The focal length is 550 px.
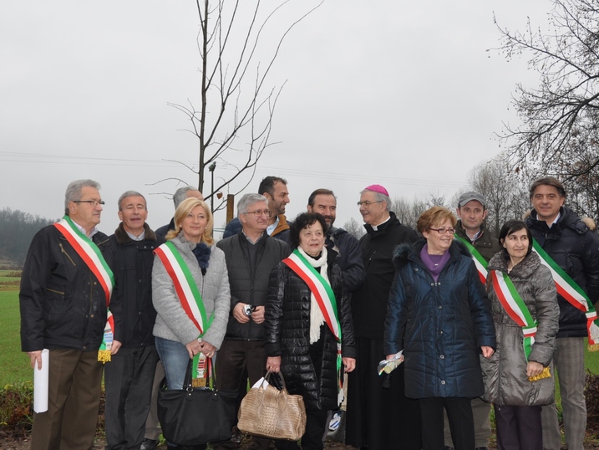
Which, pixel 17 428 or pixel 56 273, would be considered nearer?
pixel 56 273

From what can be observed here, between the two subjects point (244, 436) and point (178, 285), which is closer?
point (178, 285)

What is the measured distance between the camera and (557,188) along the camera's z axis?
179 inches

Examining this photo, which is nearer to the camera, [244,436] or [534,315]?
[534,315]

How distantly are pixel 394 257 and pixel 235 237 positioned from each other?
140 cm

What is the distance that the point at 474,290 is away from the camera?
13.0 ft

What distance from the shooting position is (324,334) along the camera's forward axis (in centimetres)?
429

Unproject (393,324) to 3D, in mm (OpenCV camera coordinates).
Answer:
(696, 743, 4086)

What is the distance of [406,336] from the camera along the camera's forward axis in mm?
4032

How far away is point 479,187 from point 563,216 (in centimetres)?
4828

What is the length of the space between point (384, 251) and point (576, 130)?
9.57m

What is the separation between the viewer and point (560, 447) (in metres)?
4.90

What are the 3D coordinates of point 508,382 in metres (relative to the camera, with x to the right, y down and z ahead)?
(1.46, 1.10, 3.86)

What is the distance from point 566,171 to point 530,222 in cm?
918

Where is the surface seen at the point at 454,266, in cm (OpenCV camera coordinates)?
(113, 30, 399)

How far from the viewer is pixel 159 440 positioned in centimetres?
513

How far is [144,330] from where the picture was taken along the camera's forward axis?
176 inches

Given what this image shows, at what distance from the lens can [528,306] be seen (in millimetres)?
3917

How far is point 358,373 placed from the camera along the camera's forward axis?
4890mm

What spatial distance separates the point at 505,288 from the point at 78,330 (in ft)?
10.2

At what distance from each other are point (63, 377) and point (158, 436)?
132 cm
